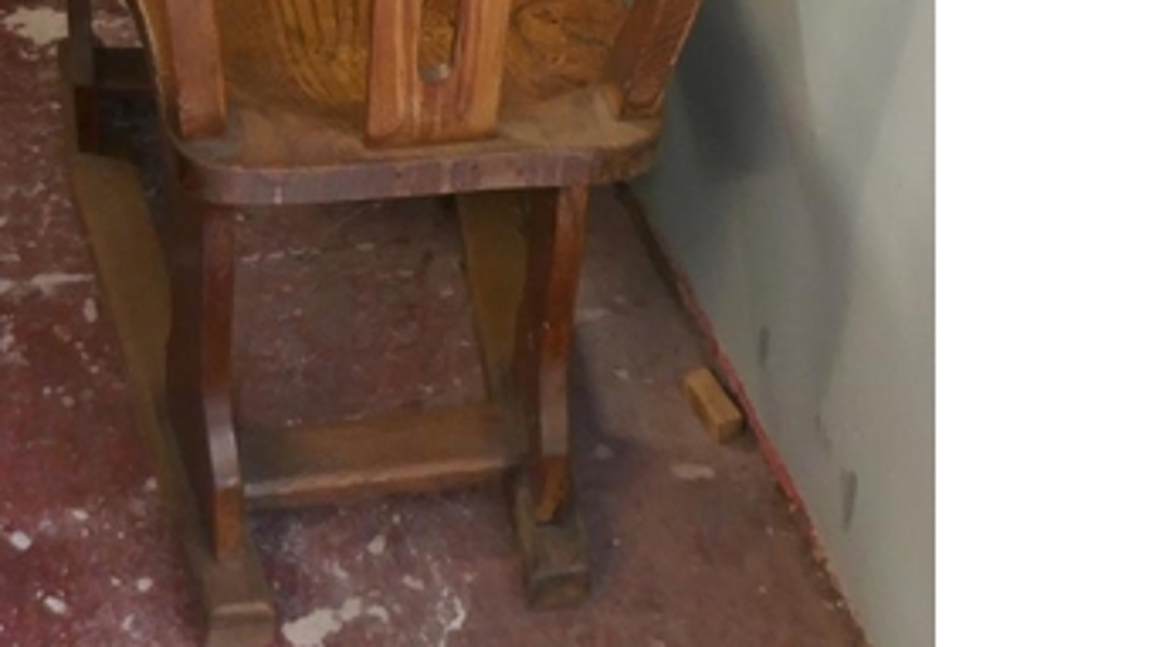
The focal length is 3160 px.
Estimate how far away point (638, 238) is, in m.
2.62
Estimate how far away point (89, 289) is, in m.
2.54
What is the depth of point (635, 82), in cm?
206.4
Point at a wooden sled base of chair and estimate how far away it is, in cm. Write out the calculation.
Location: (344, 438)
Opposite edges: (106, 309), (581, 526)
Span in the image = √((581 − 106)² + (526 − 309)²) = 522 px
True span ≈ 38.1 cm
Depth = focal length × true span / span in the image = 3160 × 38.1 / 522 = 230.6 cm
